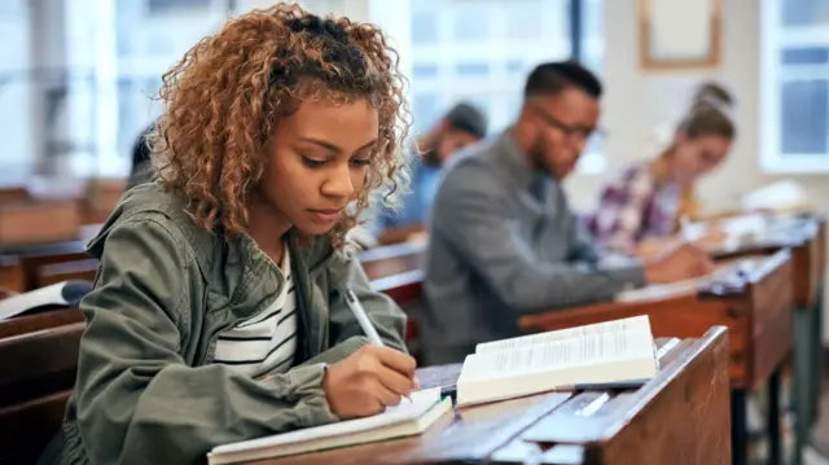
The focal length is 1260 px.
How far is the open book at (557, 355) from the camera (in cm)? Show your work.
Opposite edges: (458, 377), (655, 344)
Real size: about 24.8 cm
Size in the image = sqrt((655 - 458)^2 + (377 - 344)^2) = 200 px
Distance = focal length * real size / size in the image = 1260 * 24.8 / 200 = 156.2 cm
